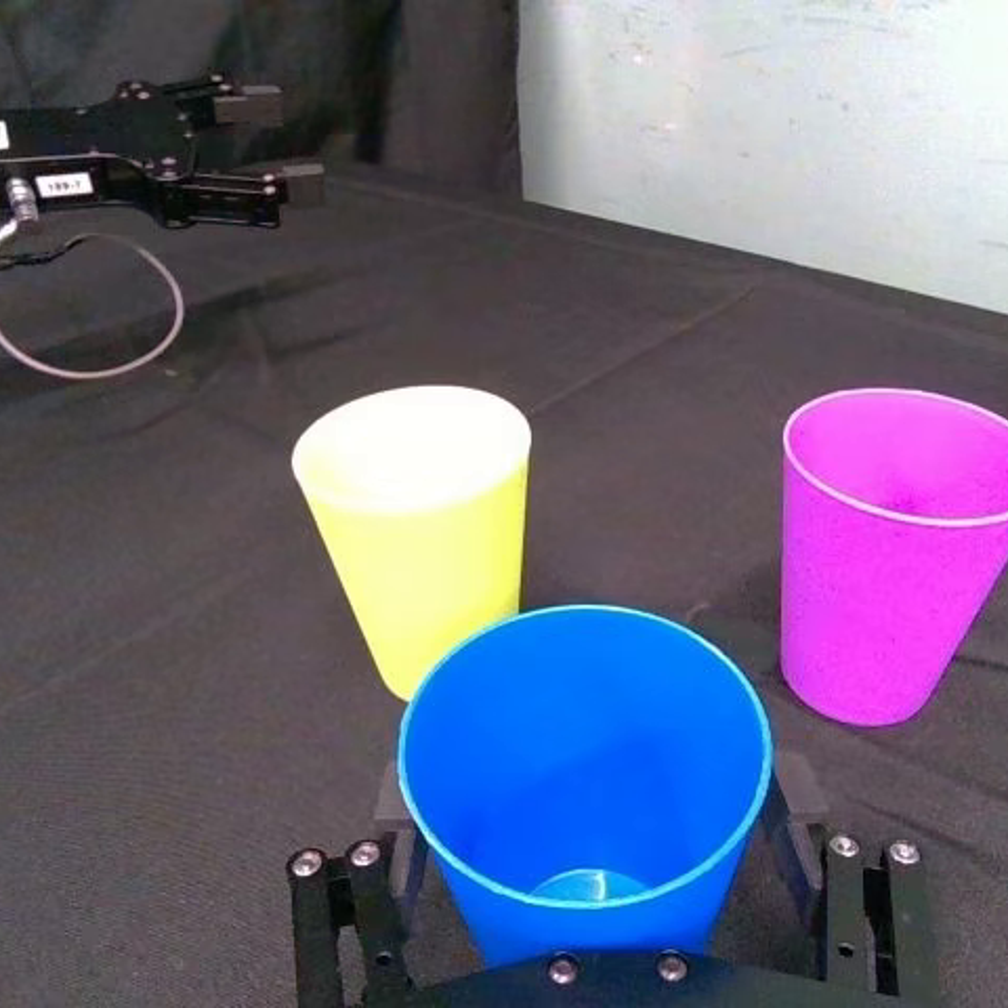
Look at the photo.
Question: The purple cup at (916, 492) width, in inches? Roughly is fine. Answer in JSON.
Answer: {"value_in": 2}

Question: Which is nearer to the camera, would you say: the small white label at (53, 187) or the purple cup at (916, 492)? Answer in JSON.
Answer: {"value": "purple cup"}

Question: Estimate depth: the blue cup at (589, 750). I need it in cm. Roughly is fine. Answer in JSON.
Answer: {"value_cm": 18}

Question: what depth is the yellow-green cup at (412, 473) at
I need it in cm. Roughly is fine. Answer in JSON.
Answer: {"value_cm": 26}

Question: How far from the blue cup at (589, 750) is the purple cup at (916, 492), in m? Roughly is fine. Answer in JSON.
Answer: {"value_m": 0.13}

